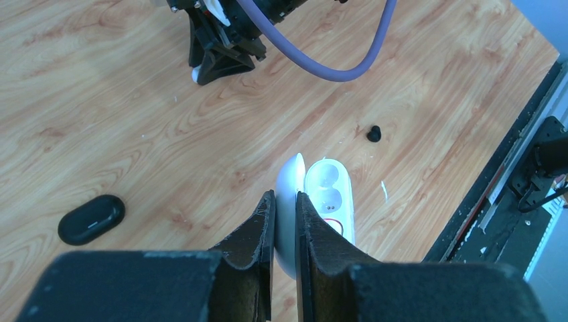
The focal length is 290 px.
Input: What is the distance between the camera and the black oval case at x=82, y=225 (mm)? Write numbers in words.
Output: three hundred seven millimetres
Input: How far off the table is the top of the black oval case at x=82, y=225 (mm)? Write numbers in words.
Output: twenty-three millimetres
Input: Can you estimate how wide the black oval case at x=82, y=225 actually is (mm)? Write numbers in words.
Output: thirty-eight millimetres
